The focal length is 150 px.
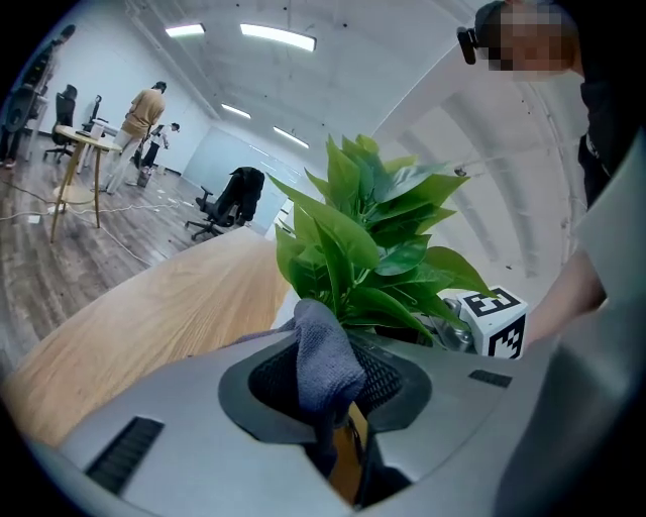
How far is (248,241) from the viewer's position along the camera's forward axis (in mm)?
537

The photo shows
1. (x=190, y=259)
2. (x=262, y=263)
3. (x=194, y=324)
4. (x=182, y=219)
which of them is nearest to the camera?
(x=194, y=324)

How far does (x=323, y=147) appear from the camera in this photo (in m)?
4.288

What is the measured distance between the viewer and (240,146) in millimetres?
4229

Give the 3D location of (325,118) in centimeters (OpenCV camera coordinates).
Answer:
(8.6, -374.9, 327.4)

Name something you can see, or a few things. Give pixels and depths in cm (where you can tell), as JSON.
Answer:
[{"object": "grey-blue cloth", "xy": [326, 359]}, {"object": "leaves", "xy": [373, 252]}, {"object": "office chair", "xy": [227, 201], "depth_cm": 164.5}]

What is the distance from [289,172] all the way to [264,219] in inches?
74.67

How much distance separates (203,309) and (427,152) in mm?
4139

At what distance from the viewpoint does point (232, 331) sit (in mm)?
175

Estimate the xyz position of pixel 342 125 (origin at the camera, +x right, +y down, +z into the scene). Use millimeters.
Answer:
(538, -3483, 3273)

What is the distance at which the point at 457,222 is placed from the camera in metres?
3.681

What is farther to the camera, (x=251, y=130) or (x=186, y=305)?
(x=251, y=130)

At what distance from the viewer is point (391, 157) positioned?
3.377m

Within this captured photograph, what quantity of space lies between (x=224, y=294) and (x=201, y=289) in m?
0.039

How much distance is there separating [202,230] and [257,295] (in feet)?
7.146

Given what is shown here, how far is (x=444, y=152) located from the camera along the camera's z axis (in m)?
2.229

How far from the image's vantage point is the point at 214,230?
191.7 centimetres

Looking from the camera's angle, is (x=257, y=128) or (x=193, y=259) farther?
(x=257, y=128)
